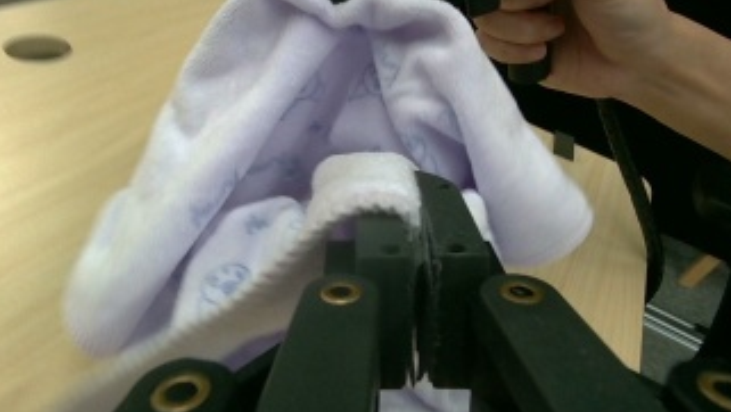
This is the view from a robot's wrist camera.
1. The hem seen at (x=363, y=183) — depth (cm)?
10.3 cm
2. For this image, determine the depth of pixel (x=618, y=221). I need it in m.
0.413 m
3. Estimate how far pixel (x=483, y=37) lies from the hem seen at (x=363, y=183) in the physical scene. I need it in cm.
19.8 cm
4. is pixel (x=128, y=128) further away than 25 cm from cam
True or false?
True
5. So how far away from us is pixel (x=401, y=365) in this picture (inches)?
3.1 in
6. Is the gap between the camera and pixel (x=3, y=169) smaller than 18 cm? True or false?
False
